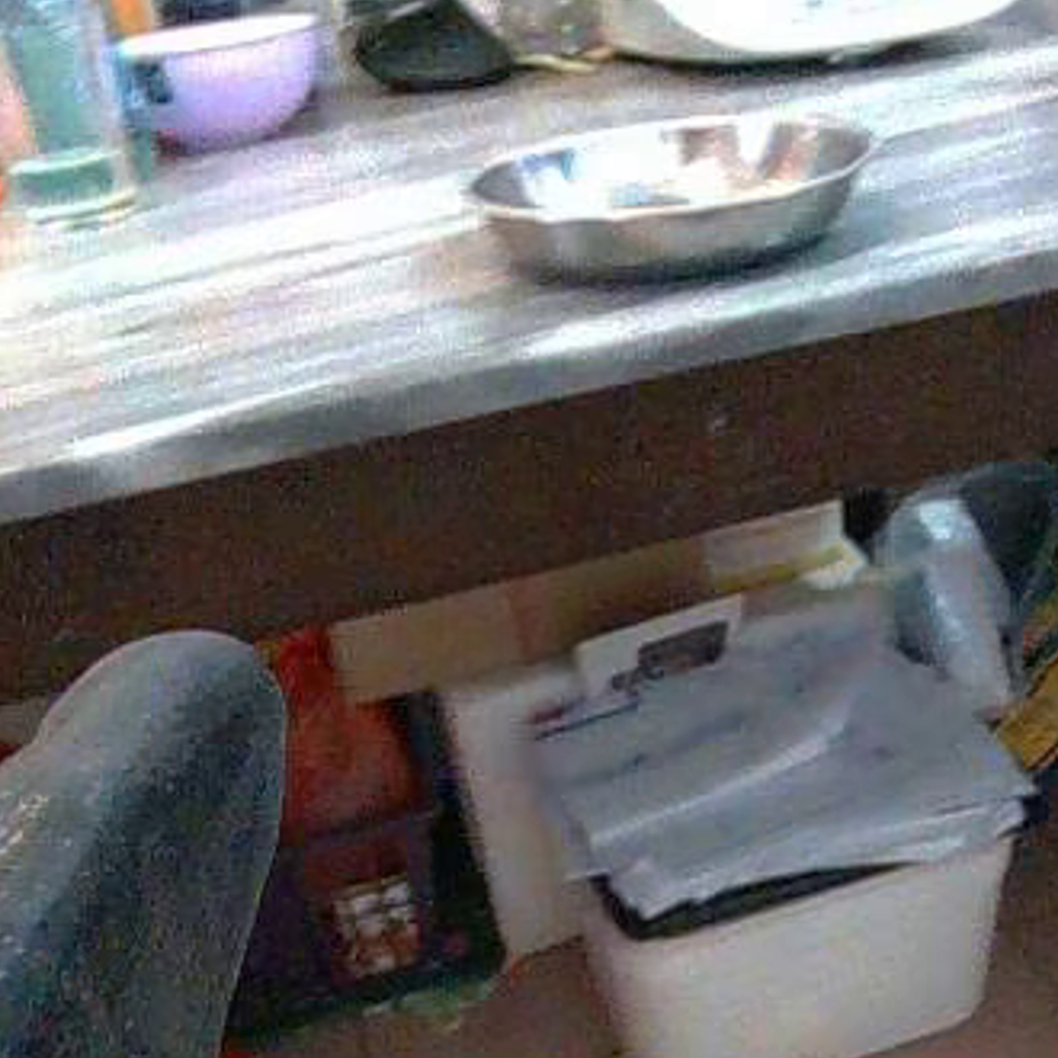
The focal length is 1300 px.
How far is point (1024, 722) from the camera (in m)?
1.094
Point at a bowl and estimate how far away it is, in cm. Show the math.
Position in the image: (722, 216)
Edges: (484, 219), (854, 180)
Span in pixels = sqrt((854 - 484)^2 + (219 - 180)^2) = 372 px
True span ≈ 12.9 cm
Distance from the camera = focal length * true span / span in pixels = 1300 * 12.9 / 372 = 45.1 cm
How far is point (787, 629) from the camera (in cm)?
104.8
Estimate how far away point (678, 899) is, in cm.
87.0
